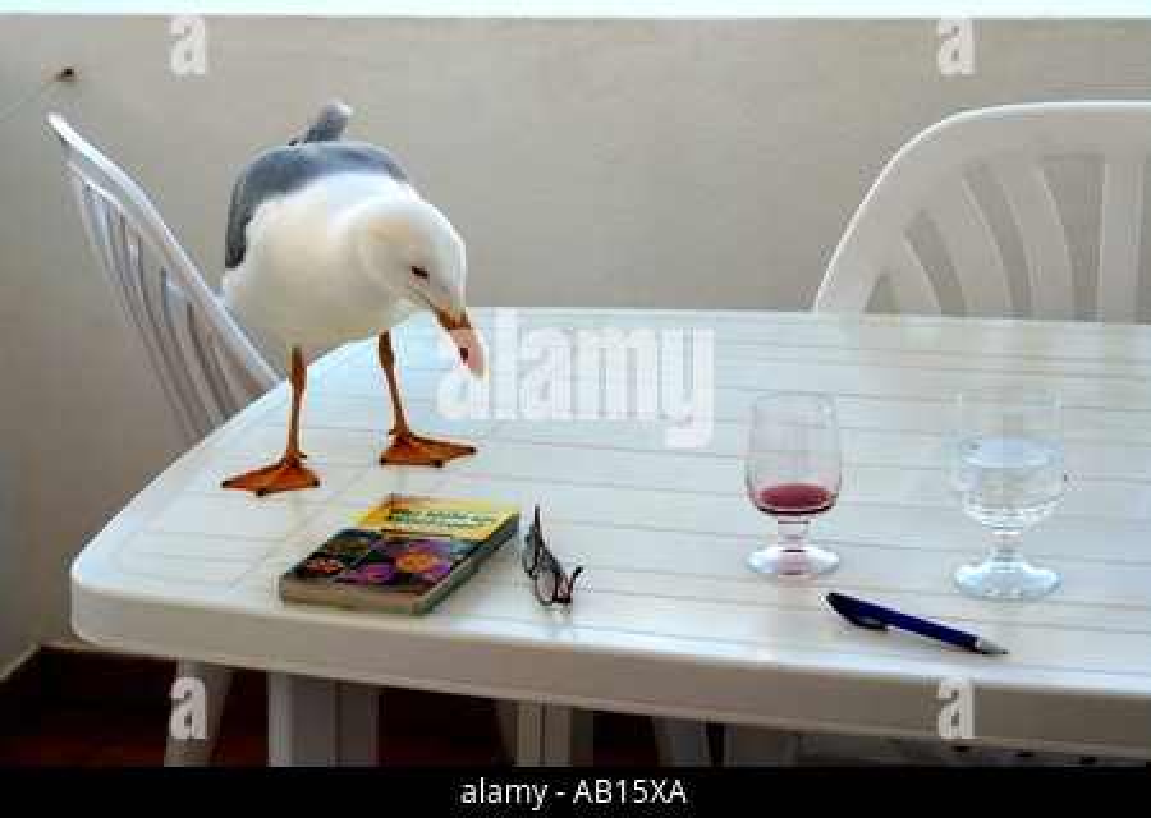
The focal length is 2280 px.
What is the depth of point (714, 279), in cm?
301.4
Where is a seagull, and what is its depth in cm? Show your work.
Position in the image: (341, 269)
Edges: (321, 111), (387, 463)
Size in pixels = sqrt((387 - 321)^2 + (463 - 111)^2) = 358 px
True size: about 29.1 cm
Distance from the camera = focal length * true size / size in pixels = 2280 * 29.1 / 358 = 185.3 cm
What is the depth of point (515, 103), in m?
2.989
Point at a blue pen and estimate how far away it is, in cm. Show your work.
Position in the image: (906, 625)
Edges: (827, 599), (1006, 650)
Size in pixels = sqrt((1006 - 827)^2 + (650 - 599)^2) = 186 px
True size: about 12.7 cm
Distance from the camera = focal length * true size / size in pixels = 2280 * 12.7 / 186 = 155.7 cm
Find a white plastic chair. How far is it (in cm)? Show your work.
Position in the image: (167, 341)
Edges: (60, 116), (208, 755)
Size in pixels = sqrt((208 - 60)^2 + (755 - 116)^2) = 656 px
True size: about 65.0 cm
Distance from the camera = focal length * true size / size in pixels = 2280 * 65.0 / 656 = 225.9 cm
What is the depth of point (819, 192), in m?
2.933
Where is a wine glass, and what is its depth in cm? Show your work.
Position in the image: (1009, 481)
Edges: (1006, 596), (1009, 387)
Size in pixels = sqrt((1009 - 1006)^2 + (596 - 387)^2) = 209 px
True size: about 14.9 cm
Distance from the camera = focal length * true size / size in pixels = 2280 * 14.9 / 209 = 162.5 cm
